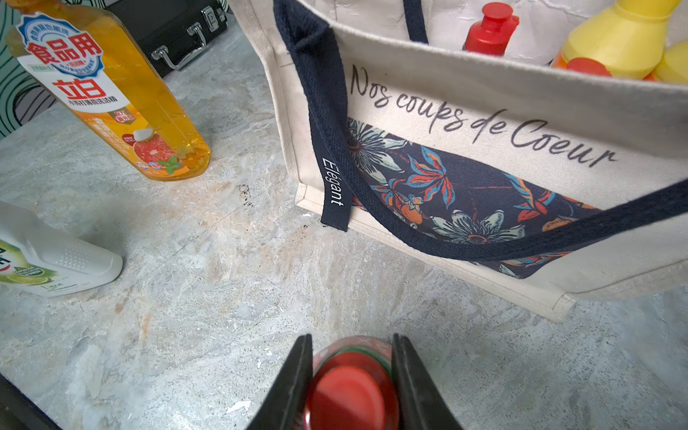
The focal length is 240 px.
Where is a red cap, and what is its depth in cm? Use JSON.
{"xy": [491, 33], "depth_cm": 17.9}
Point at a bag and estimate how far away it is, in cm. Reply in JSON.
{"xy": [512, 169], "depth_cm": 16.5}
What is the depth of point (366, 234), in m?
0.322
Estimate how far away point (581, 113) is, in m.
0.114
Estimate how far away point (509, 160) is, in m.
0.162
